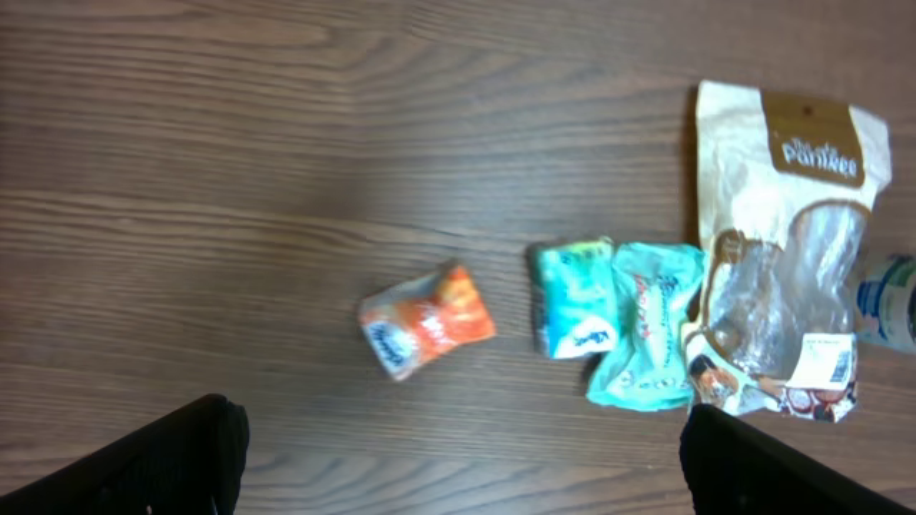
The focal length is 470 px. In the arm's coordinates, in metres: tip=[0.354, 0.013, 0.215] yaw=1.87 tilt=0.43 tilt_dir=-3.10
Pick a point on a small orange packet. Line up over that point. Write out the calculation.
Small orange packet: pixel (424, 316)
Where the gripper would land: (421, 300)
Gap right in the picture ~ 0.002 m
Gap up in the picture ~ -0.010 m
Picture right, in the arm's axes = (cos(yaw), sin(yaw)) = (cos(1.87), sin(1.87)) = (-0.295, 0.956)
Picture up, in the arm's axes = (-sin(yaw), cos(yaw)) = (-0.956, -0.295)
Move = gap right * picture right + gap up * picture up = 0.002 * (-0.295, 0.956) + (-0.010) * (-0.956, -0.295) = (0.009, 0.005) m
Goal = tip + move = (0.354, 0.013) + (0.009, 0.005) = (0.363, 0.018) m
Length of the move = sqrt(0.009**2 + 0.005**2) = 0.010 m
Lined up to begin with (within 0.02 m)? 0.010 < 0.02, so yes
